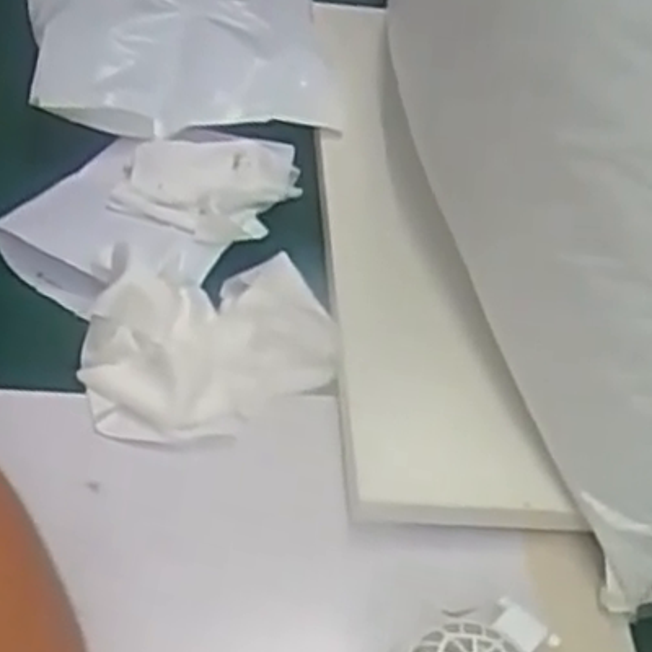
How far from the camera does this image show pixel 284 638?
1.527 ft

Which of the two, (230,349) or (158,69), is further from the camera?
(158,69)

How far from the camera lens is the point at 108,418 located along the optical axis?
526 mm

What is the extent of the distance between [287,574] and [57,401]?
0.465ft

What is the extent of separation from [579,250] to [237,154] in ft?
0.773

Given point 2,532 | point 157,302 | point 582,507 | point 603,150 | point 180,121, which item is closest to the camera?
point 2,532

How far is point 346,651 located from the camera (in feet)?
1.519

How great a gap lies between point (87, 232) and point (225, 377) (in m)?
0.114

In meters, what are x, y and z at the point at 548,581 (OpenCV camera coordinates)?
(0.100, 0.116, 0.500)

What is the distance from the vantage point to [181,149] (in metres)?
0.632

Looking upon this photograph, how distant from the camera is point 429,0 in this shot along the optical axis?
0.544m

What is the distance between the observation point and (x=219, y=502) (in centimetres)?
50.6

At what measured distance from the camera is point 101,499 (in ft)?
1.641

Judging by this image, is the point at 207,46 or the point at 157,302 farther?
the point at 207,46

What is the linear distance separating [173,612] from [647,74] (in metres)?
0.291

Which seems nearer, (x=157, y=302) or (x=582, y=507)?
(x=582, y=507)

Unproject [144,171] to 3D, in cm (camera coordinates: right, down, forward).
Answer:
(-10.3, -8.7, 61.9)

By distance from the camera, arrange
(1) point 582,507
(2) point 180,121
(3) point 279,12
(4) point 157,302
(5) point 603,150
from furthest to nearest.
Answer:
(3) point 279,12
(2) point 180,121
(4) point 157,302
(1) point 582,507
(5) point 603,150

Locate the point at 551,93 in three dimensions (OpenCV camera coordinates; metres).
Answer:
(0.090, -0.093, 0.451)

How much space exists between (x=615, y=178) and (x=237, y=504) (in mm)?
220

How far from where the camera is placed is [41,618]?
34.8 cm

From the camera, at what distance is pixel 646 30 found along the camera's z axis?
1.382 feet

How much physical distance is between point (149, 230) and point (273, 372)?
0.361 feet
